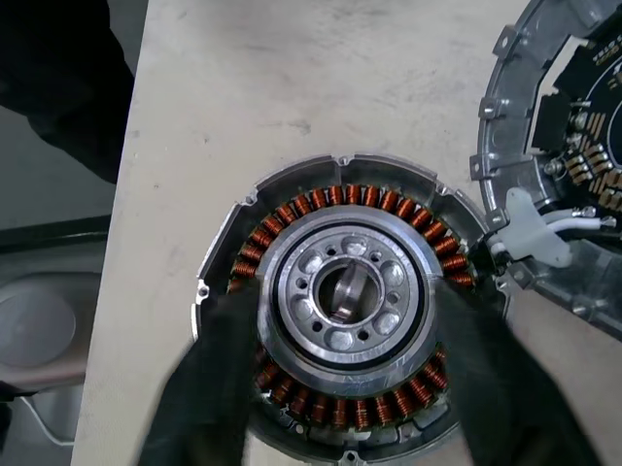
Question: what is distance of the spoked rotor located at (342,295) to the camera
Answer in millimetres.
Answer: 102 mm

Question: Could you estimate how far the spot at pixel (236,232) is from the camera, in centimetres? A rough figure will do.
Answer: 11 cm

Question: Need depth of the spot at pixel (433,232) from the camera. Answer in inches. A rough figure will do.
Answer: 4 in

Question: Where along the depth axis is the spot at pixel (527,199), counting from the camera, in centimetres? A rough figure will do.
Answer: 9 cm

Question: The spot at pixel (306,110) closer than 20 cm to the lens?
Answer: yes

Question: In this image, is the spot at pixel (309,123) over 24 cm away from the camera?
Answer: no

